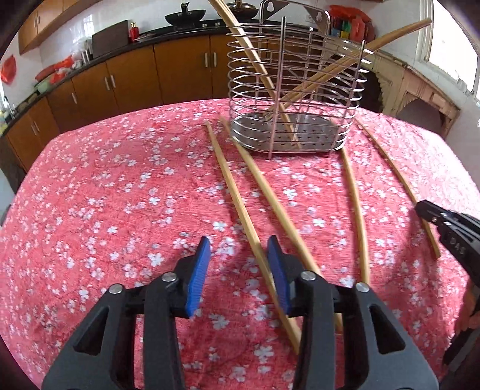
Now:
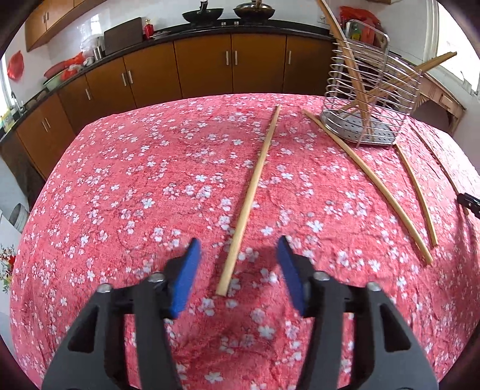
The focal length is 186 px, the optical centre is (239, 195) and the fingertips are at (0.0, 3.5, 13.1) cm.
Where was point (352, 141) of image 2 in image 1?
[262, 151]
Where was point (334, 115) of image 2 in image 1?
[253, 119]
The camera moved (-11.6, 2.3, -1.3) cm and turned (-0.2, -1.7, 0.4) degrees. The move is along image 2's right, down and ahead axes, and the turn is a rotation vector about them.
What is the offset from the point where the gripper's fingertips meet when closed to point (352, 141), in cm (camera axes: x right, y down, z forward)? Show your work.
Same point in image 1: (262, 151)
Lens distortion: too large to triangulate
Depth by eye ≈ 19.6 cm
Right of the camera ≈ 14.3 cm
Down from the camera ≈ -6.8 cm
Offset = (right, down, depth) - fingertips = (14.3, -6.8, 19.6) - (0.0, 3.5, 13.1) = (14.3, -10.3, 6.5) cm
Between the fingers? no
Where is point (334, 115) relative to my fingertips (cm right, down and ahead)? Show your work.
Same point in image 1: (253, 119)
Lens distortion: too large to triangulate
Depth by eye ≈ 22.2 cm
Right of the camera ≈ 13.6 cm
Down from the camera ≈ -11.4 cm
Offset = (right, down, depth) - fingertips = (13.6, -11.4, 22.2) - (0.0, 3.5, 13.1) = (13.6, -14.9, 9.1) cm
Between the fingers? no
